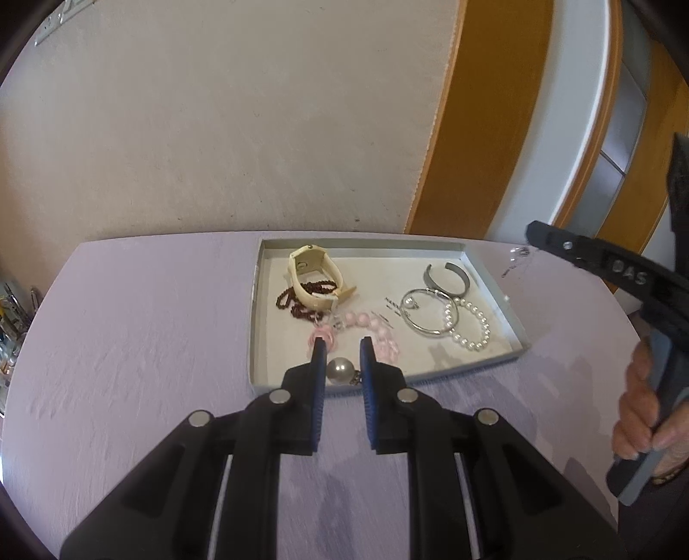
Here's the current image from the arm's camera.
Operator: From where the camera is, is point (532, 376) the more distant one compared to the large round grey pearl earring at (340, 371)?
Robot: Yes
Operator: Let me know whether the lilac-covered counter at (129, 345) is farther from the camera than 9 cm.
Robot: Yes
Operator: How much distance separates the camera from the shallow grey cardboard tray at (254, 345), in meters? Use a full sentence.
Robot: The shallow grey cardboard tray at (254, 345) lies at roughly 0.226 m from the camera.
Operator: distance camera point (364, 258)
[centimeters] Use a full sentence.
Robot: The distance between the lens and point (364, 258) is 35.2 cm.
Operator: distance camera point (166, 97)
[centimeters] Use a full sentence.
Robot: The estimated depth of point (166, 97) from the camera is 21.8 cm.
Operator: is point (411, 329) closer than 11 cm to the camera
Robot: No
